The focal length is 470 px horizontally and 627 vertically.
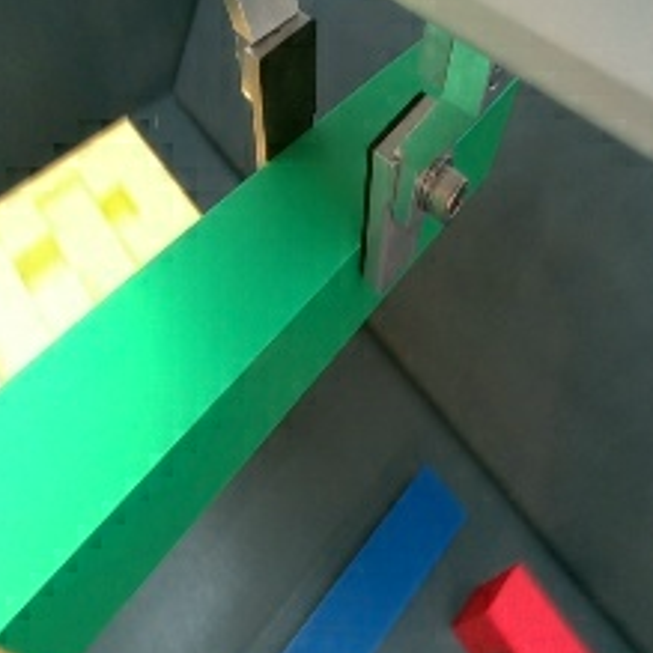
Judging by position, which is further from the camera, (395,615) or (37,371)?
(395,615)

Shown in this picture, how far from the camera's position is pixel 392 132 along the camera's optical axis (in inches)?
4.90

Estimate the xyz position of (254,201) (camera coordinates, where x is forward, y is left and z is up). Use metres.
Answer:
(0.153, 0.024, 0.031)

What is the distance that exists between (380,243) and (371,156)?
19 mm

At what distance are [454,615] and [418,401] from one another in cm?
12.3

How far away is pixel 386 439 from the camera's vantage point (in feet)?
1.24

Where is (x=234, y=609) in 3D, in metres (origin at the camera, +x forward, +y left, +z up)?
(0.316, 0.063, -0.144)

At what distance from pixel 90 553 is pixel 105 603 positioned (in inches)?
0.87

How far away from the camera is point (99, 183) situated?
0.38m

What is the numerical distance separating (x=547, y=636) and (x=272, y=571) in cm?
17.3

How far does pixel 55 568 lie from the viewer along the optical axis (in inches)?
3.83

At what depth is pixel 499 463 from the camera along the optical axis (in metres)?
0.37

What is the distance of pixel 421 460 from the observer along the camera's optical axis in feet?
1.23

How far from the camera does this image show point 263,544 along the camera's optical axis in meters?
0.34

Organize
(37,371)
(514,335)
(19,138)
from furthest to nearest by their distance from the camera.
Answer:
(19,138)
(514,335)
(37,371)

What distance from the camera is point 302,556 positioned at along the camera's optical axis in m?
0.34

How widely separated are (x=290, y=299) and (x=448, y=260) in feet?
0.86

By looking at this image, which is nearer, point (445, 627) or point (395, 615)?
point (395, 615)

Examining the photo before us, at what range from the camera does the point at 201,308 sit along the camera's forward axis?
13.1cm

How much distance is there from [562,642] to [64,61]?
513 mm

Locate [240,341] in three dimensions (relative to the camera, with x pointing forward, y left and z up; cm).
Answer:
(12.7, 2.4, -0.3)

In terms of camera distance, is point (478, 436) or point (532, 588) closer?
point (532, 588)

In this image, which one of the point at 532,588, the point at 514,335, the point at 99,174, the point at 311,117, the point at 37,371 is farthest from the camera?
the point at 99,174
